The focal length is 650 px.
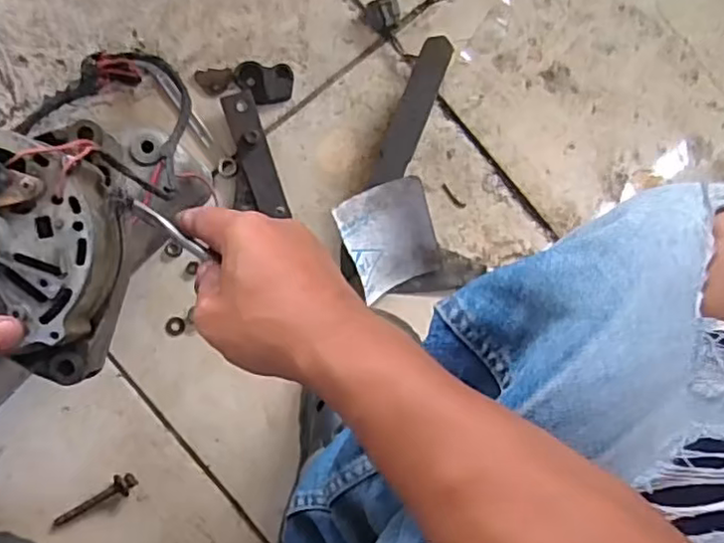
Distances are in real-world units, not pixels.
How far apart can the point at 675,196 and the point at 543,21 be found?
0.437 metres

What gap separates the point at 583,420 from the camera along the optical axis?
0.282 meters

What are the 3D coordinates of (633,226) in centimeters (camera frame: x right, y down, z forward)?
(12.2, -2.0, 29.4)

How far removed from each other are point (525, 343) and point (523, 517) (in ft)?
0.339

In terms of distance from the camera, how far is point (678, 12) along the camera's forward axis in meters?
0.676

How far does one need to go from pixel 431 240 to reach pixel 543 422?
1.147 feet

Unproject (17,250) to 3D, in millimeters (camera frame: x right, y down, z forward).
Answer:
(-202, -13, 382)

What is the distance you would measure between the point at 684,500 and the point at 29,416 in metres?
0.560

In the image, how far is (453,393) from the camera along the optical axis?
10.92 inches

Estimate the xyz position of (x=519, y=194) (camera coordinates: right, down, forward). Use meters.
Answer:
(0.159, -0.078, 0.659)

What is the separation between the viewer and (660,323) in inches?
10.59

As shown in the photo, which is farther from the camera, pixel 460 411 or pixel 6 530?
pixel 6 530

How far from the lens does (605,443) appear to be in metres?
0.278

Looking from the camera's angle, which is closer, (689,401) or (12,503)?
(689,401)

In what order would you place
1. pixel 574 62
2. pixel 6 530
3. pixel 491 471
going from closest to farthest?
1. pixel 491 471
2. pixel 6 530
3. pixel 574 62

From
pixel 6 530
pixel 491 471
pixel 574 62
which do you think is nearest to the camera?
pixel 491 471

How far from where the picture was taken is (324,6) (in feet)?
2.126

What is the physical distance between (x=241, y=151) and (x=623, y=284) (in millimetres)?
423

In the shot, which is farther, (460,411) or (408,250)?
(408,250)

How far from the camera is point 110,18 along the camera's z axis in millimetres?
627

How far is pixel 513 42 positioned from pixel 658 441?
49.9 cm

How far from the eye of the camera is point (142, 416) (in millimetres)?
612

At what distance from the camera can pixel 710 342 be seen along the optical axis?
0.841 feet
